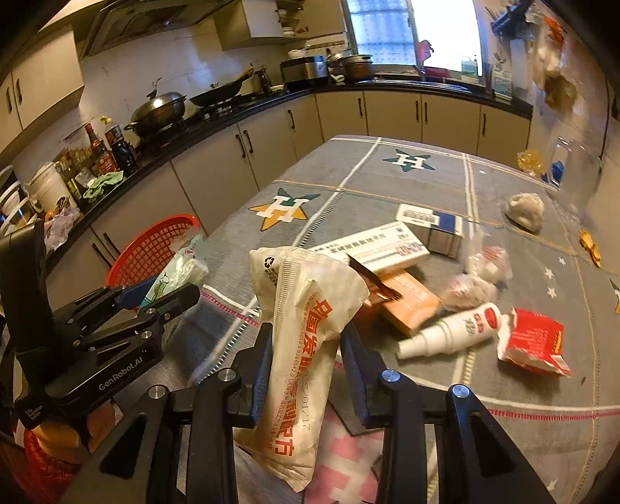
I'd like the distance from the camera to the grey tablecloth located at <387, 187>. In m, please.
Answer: 0.348 m
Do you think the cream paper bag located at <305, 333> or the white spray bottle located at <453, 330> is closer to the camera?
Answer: The cream paper bag
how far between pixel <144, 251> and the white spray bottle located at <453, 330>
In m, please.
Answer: 0.517 m
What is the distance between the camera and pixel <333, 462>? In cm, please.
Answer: 12.7 cm
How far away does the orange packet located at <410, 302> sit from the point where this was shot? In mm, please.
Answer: 181 mm
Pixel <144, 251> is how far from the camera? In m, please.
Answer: 0.405 m
